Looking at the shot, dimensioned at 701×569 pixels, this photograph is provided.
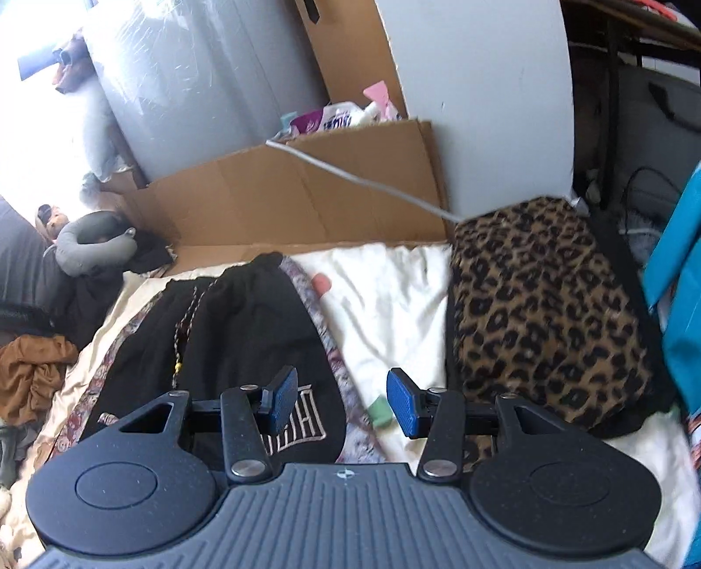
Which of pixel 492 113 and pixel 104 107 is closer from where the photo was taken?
pixel 492 113

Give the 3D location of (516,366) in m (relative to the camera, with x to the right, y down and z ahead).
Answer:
(0.149, 0.063, 0.254)

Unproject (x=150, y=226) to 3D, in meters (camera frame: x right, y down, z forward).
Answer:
(-0.597, -0.211, 0.854)

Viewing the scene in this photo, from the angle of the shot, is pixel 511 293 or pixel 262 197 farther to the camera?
pixel 262 197

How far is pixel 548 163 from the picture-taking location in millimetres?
361

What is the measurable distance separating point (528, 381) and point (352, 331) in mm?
231

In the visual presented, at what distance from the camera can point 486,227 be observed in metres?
0.38

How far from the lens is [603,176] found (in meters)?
0.44

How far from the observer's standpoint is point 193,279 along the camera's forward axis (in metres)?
0.61

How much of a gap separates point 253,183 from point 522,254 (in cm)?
49.6

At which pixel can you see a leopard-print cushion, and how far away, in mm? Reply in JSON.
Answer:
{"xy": [543, 307], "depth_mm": 268}

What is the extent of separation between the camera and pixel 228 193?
25.38 inches

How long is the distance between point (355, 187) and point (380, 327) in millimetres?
231

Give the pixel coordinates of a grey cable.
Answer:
(377, 186)

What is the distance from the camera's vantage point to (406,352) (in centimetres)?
37.5

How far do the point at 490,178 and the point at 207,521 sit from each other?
47.8cm

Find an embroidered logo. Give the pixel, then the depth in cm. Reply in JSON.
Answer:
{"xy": [306, 416], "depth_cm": 33.7}

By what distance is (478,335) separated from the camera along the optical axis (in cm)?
28.0

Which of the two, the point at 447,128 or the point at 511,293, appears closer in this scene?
the point at 511,293

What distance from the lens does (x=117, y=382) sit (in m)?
0.48

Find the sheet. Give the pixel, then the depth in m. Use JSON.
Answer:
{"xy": [394, 307], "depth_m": 0.430}
